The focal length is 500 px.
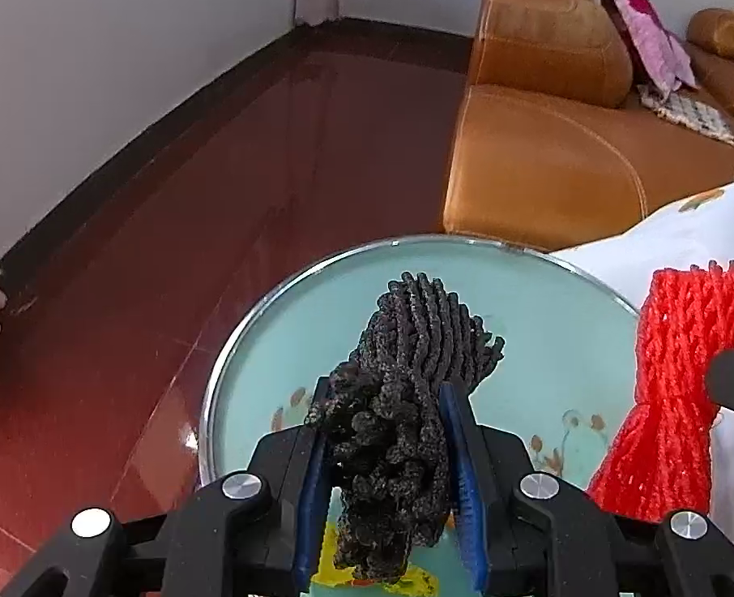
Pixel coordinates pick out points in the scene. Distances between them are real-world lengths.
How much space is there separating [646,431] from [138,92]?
149.1 cm

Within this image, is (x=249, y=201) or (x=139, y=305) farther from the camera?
(x=249, y=201)

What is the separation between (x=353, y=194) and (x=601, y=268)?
1094 mm

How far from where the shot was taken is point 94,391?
0.842 meters

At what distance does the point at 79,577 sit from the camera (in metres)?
0.055

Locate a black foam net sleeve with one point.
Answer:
[412,378]

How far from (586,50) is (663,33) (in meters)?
0.473

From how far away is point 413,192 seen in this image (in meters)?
1.436

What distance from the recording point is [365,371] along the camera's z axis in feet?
0.385

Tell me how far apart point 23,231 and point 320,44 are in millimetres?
1867

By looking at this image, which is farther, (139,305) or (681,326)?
(139,305)

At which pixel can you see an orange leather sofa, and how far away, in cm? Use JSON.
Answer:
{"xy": [550, 126], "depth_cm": 90.2}

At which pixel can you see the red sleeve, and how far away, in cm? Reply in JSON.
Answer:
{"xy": [684, 354], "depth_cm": 14.7}

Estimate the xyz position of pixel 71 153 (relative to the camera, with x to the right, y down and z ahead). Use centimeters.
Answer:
(-74.8, -35.1, 106.3)

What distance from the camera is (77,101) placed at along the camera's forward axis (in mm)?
1019

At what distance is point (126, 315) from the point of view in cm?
98.8

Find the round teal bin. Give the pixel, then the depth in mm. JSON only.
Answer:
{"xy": [258, 354], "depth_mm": 214}

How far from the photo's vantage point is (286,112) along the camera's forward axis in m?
1.771

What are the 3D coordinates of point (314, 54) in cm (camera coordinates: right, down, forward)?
(-27.3, -122.0, 230.0)

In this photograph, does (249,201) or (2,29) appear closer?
(2,29)

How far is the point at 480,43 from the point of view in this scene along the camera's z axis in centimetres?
105.0
